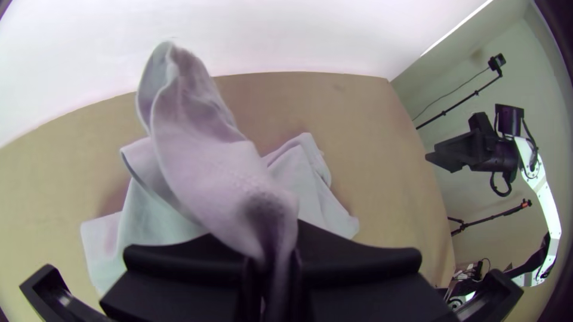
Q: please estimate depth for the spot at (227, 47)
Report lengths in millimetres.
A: 285 mm
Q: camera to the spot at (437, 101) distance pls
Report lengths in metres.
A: 1.044 m
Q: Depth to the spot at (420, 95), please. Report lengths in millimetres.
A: 1051 mm
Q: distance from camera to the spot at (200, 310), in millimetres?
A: 31 mm
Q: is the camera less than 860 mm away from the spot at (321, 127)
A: yep
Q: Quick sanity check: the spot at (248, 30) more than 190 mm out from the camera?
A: yep
